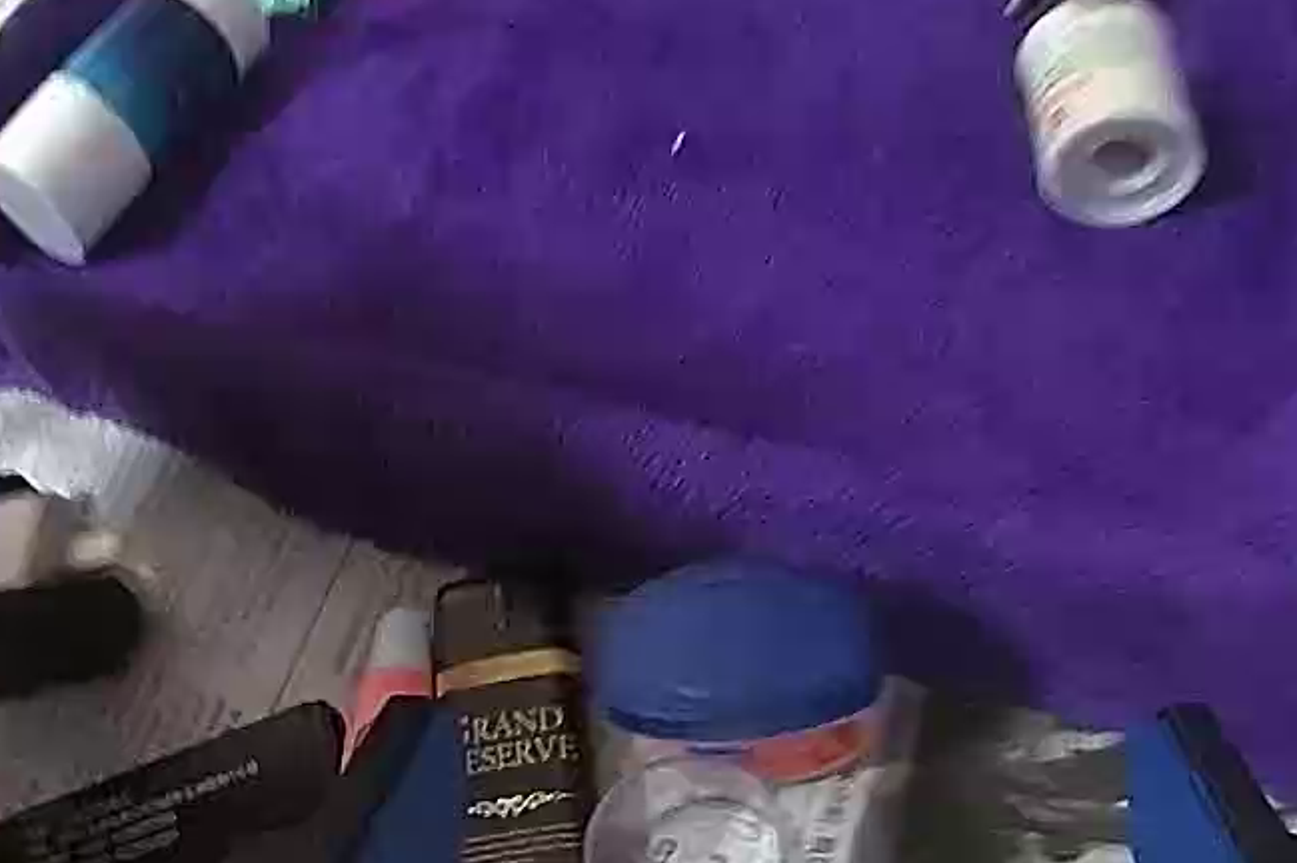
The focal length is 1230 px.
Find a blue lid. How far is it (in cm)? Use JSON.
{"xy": [724, 646], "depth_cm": 14.9}
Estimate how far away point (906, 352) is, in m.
0.207
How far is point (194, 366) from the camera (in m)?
0.187
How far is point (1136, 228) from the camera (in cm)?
21.5
